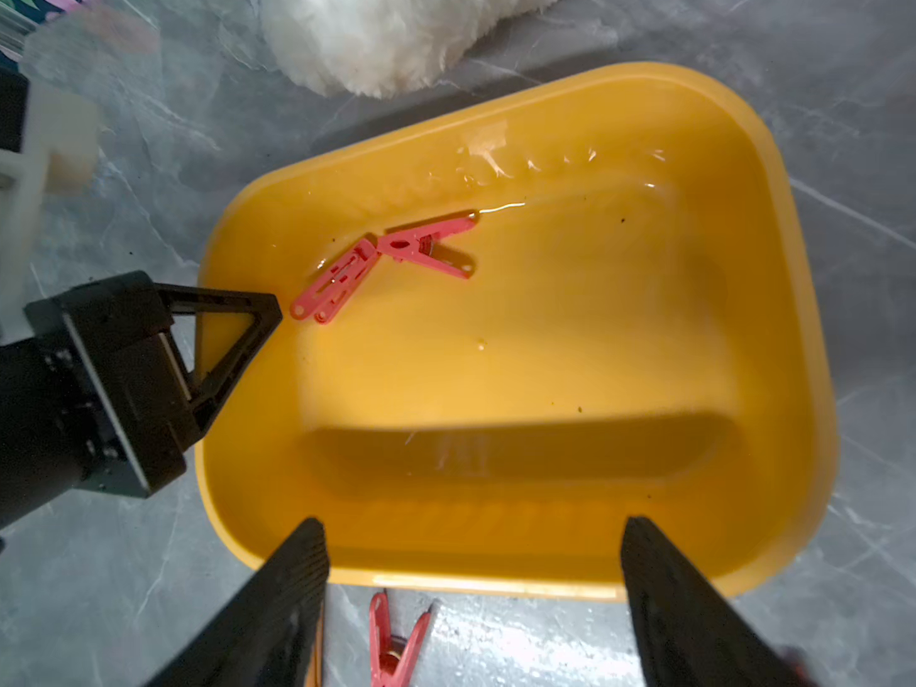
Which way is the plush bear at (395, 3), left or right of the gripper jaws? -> left
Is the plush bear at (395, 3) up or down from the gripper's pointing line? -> up
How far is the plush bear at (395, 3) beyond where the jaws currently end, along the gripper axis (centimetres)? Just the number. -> 13.2
